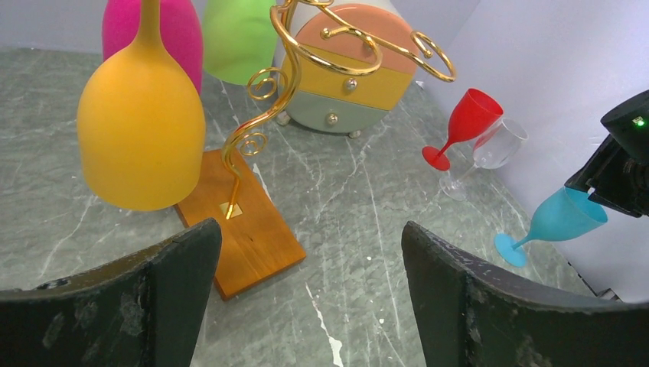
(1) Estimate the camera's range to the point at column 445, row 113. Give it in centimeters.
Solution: 93.2 cm
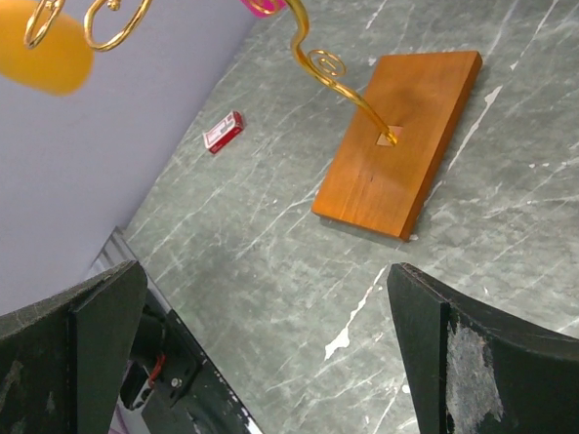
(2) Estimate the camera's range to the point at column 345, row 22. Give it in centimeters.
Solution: 61.8 cm
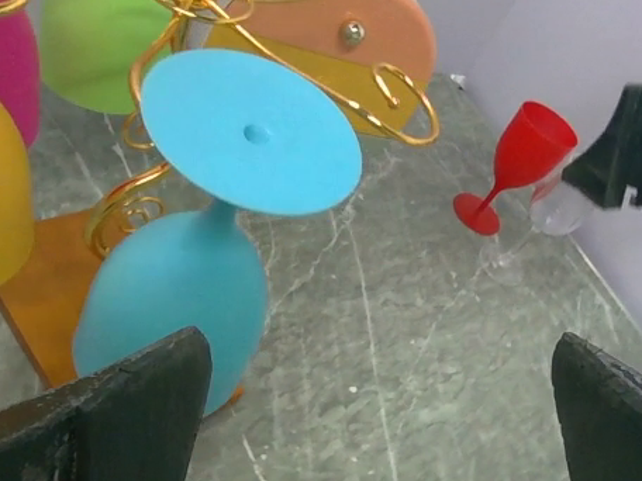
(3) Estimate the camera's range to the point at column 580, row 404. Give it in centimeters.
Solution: 11.6 cm
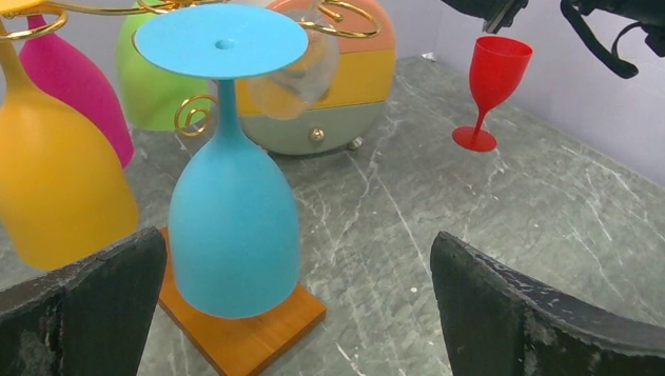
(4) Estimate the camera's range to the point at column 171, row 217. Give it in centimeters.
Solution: 26.0 cm
